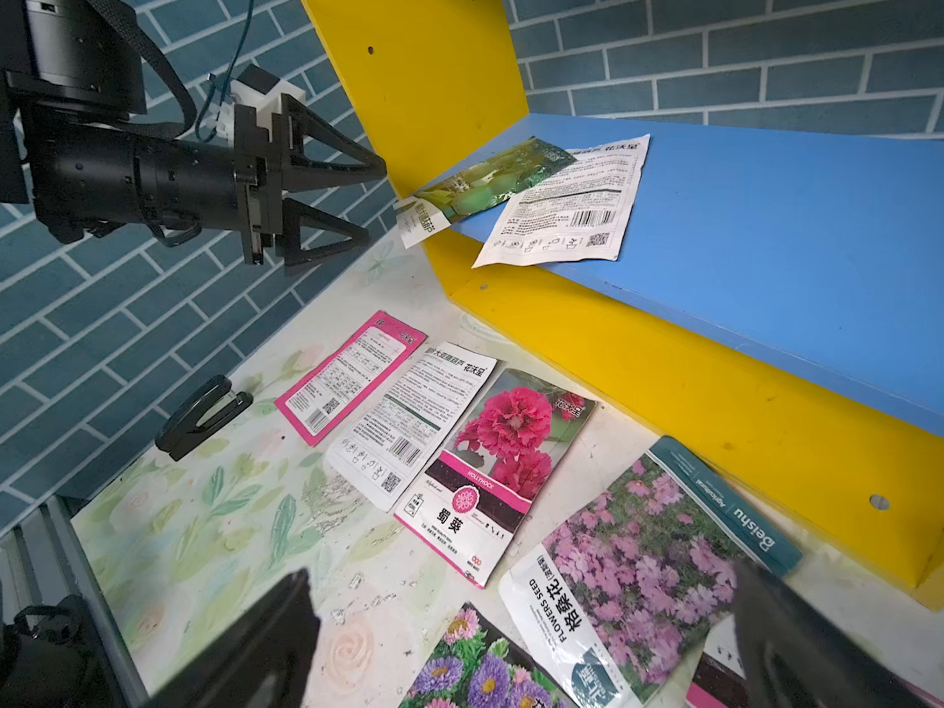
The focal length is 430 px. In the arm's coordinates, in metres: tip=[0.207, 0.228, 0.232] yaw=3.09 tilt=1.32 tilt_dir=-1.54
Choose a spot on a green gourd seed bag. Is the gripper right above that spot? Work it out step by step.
Green gourd seed bag: pixel (489, 182)
Spot straight below the gripper: below the picture
Gap right in the picture ~ -0.049 m
Gap up in the picture ~ 0.381 m
Picture right, in the arm's axes = (cos(yaw), sin(yaw)) = (cos(3.09), sin(3.09)) = (-0.999, 0.052)
Picture up, in the arm's axes = (-sin(yaw), cos(yaw)) = (-0.052, -0.999)
Move = gap right * picture right + gap up * picture up = -0.049 * (-0.999, 0.052) + 0.381 * (-0.052, -0.999) = (0.029, -0.383) m
Target = tip + move = (0.207, 0.228) + (0.029, -0.383) = (0.236, -0.155) m
Length of the move = sqrt(0.029**2 + (-0.383)**2) = 0.384 m
Lined up (within 0.02 m)? 0.384 >= 0.02, so no
